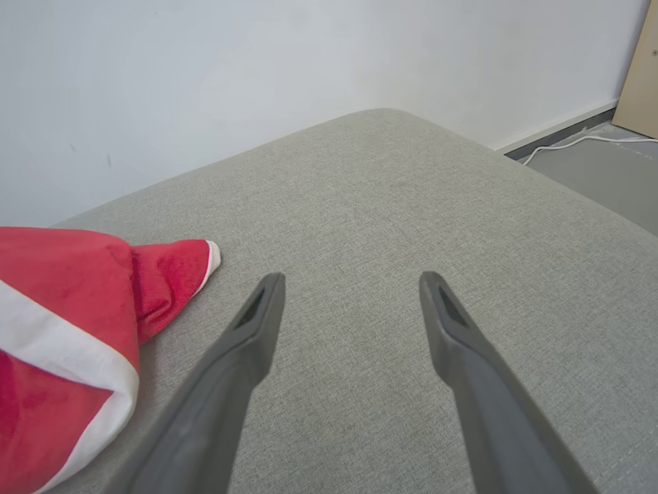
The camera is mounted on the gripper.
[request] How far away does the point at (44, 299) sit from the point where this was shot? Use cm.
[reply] 19.2
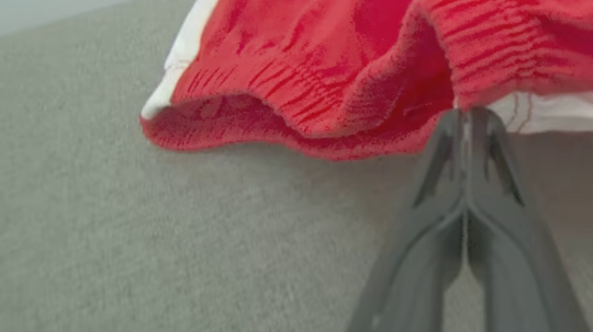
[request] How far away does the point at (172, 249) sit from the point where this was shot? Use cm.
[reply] 20.8
